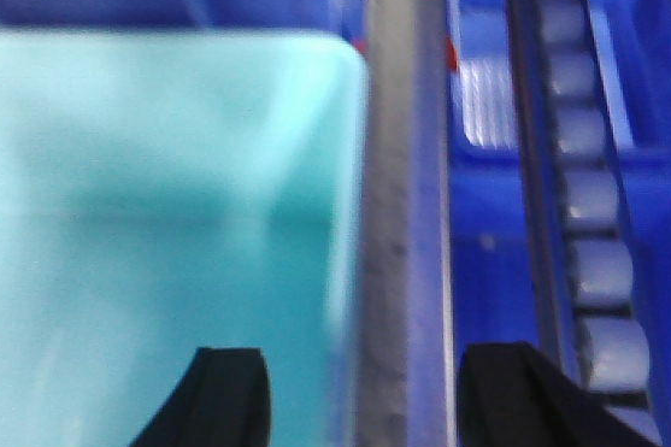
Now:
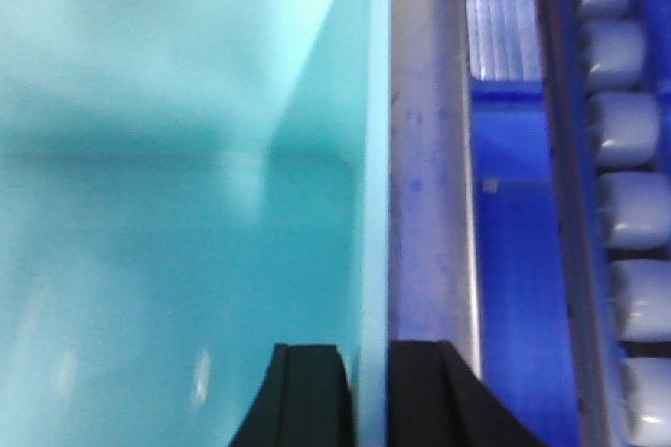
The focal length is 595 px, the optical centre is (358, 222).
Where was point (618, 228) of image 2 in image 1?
[583, 287]
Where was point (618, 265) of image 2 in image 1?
[583, 322]
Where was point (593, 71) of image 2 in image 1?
[560, 150]
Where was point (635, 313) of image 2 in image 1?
[598, 365]
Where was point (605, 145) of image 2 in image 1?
[570, 216]
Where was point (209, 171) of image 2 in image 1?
[221, 235]
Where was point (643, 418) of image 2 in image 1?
out of view
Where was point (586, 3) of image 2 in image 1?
[554, 90]
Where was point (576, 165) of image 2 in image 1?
[546, 232]
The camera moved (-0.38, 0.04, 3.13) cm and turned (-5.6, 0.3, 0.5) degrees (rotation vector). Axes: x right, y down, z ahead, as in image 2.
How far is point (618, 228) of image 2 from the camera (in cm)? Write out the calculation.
Match in image 1: (583, 287)
Lens distortion: small
With the camera's turn undone = (583, 287) rotated by (5.6, -0.3, -0.5) degrees = (578, 227)
Disparity in x = 578 - 618 = -40 px
Pixels from centre = 578 - 358 = 220 px
Depth = (focal length * move right - pixels from centre * move ahead) / disparity = (595 * (-0.38) - 220 * 3.13) / (-40) = (-226.1 - 688.6) / (-40) = -914.7 / (-40) = 22.9 cm
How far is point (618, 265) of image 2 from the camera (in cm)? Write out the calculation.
Match in image 1: (583, 322)
Lens distortion: small
With the camera's turn undone = (583, 322) rotated by (5.6, -0.3, -0.5) degrees = (578, 261)
Disparity in x = 578 - 618 = -40 px
Pixels from centre = 578 - 358 = 220 px
Depth = (focal length * move right - pixels from centre * move ahead) / disparity = (595 * (-0.38) - 220 * 3.13) / (-40) = (-226.1 - 688.6) / (-40) = -914.7 / (-40) = 22.9 cm
